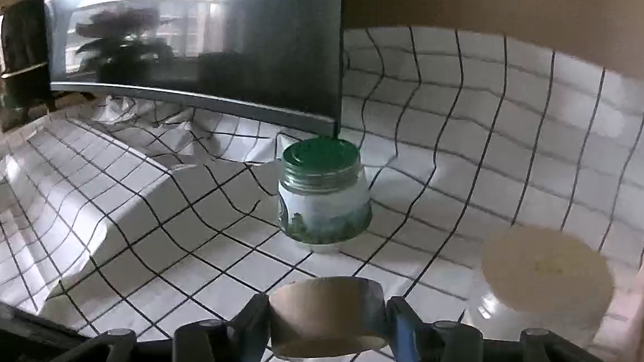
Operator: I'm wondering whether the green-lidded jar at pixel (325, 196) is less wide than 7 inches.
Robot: yes
